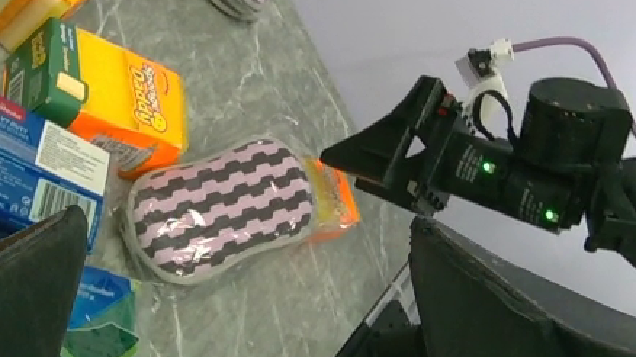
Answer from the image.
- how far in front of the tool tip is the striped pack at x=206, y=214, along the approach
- ~16.2cm
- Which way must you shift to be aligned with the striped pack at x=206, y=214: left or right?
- left
